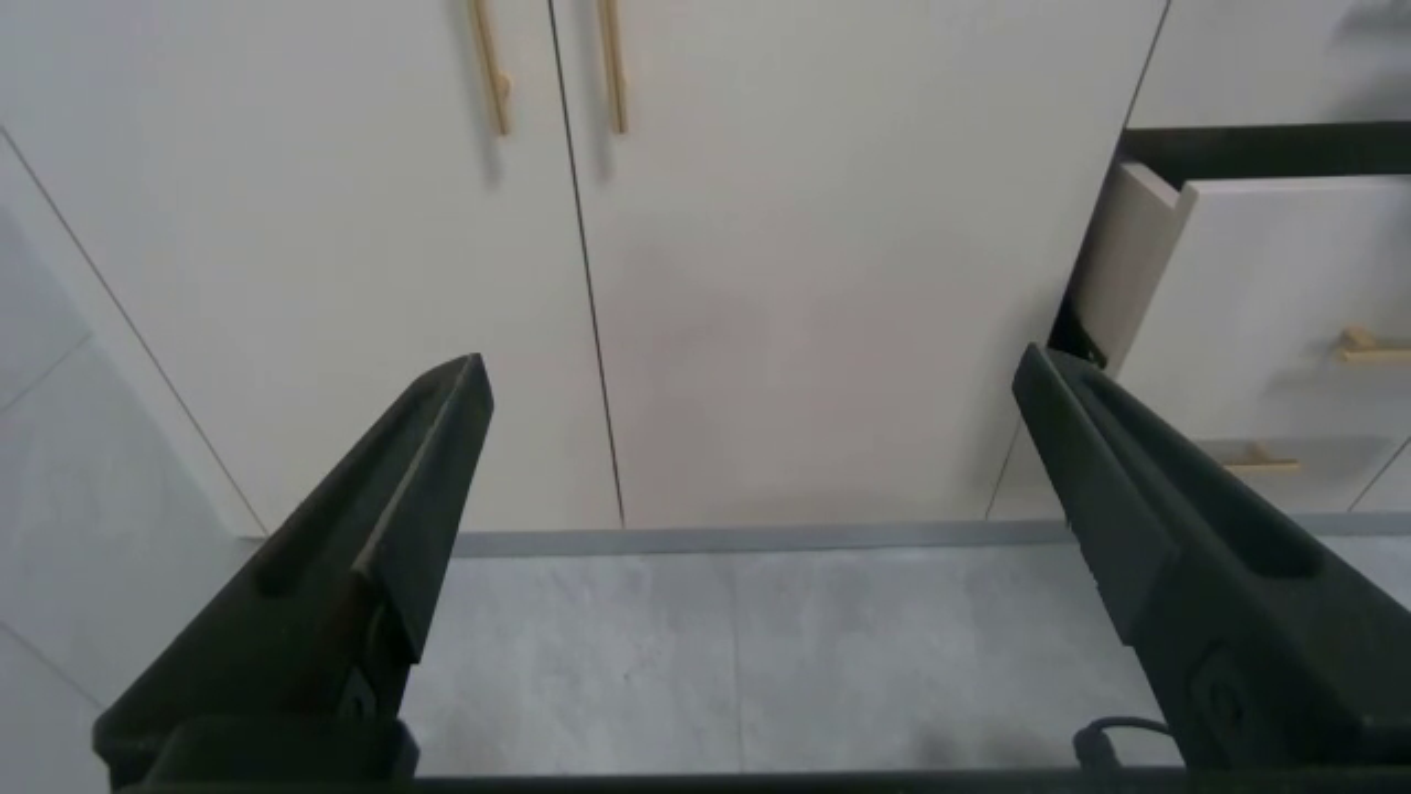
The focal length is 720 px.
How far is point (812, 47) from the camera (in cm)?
46.4
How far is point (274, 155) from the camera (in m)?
0.50
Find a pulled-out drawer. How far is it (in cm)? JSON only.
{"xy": [1266, 279], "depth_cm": 51.6}
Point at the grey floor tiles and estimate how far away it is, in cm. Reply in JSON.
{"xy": [728, 660], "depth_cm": 76.5}
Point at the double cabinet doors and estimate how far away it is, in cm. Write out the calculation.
Location: (838, 287)
Opposite edges: (98, 264), (1070, 264)
Size in pixels = 1070 - 98 = 972 px
Actual size ≈ 77.2 cm
Depth = focal length * actual size / size in pixels = 720 * 77.2 / 972 = 57.2 cm
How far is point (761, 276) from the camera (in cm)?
57.4
